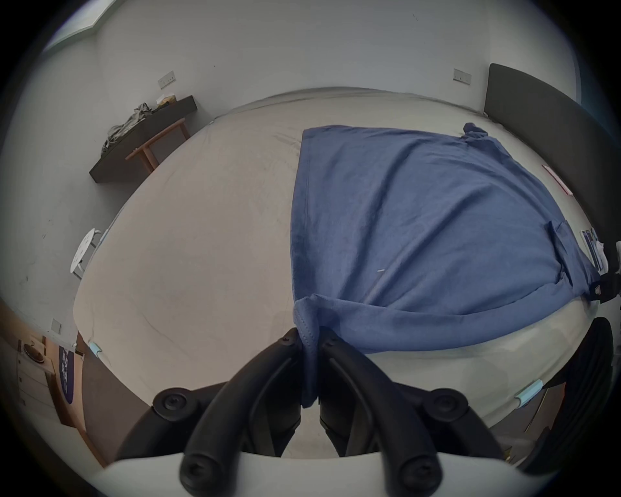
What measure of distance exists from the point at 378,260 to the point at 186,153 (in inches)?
28.89

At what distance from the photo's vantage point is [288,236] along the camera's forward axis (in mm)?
210

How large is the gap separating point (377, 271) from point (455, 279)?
84 mm

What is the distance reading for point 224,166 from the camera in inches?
14.20

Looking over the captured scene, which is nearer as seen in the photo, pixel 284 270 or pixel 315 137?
pixel 284 270

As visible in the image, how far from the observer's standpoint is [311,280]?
17.2 centimetres

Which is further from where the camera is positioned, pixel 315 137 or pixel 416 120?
pixel 416 120

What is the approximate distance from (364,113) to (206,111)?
127.4 centimetres

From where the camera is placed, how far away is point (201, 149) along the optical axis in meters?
0.498

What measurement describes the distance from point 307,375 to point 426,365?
0.358 feet

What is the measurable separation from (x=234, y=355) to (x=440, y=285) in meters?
0.201

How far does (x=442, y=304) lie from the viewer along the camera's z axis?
134 millimetres

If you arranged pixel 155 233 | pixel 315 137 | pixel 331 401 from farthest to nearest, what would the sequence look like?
pixel 315 137
pixel 155 233
pixel 331 401

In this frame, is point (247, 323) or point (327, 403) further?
point (247, 323)

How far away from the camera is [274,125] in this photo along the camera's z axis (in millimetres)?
495

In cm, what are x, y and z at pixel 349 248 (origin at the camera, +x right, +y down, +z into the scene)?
(4.0, -0.1, 18.7)

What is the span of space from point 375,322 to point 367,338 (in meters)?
0.013

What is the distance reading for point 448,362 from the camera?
0.112 metres

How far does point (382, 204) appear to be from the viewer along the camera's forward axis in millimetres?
222

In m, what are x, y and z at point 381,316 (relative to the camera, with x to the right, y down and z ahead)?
(0.052, 0.049, 0.122)

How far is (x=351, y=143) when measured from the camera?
0.340 metres

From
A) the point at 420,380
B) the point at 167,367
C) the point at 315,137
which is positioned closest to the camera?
the point at 420,380

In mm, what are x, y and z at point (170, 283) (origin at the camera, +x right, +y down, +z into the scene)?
(-183, 46, 193)
